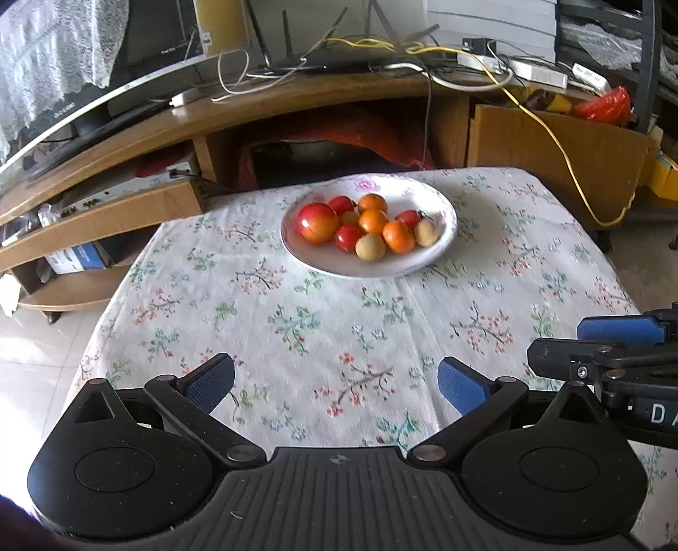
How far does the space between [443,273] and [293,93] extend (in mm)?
299

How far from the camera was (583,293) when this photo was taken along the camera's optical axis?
0.801 ft

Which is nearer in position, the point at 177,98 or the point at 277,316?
the point at 277,316

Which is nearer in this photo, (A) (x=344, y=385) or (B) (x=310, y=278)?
(A) (x=344, y=385)

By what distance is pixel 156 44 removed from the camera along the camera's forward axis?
1.316 feet

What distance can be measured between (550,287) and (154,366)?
1.241 ft

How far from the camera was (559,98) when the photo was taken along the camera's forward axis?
1.088 feet

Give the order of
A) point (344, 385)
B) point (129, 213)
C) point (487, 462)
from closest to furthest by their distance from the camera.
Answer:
1. point (487, 462)
2. point (344, 385)
3. point (129, 213)

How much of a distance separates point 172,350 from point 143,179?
0.320m

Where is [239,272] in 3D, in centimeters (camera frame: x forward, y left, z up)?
(32.5, 10.5, 1.5)

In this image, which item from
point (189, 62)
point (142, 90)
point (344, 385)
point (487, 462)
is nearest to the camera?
point (487, 462)

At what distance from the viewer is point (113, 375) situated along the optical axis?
9.08 inches

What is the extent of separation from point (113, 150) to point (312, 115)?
1.111 feet

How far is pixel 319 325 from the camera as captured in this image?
0.271m

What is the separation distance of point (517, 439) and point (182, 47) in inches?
27.44

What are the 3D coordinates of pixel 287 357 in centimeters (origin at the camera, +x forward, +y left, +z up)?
(25.1, 4.1, -5.7)

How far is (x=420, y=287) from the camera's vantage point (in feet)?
0.943

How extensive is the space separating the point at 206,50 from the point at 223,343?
544mm

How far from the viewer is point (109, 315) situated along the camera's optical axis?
0.945ft

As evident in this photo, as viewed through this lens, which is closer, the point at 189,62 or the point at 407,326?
the point at 407,326

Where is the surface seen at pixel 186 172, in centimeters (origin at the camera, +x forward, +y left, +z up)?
(42.5, 23.4, 17.5)

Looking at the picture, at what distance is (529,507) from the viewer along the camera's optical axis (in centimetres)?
3.8

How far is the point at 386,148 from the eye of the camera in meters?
0.484
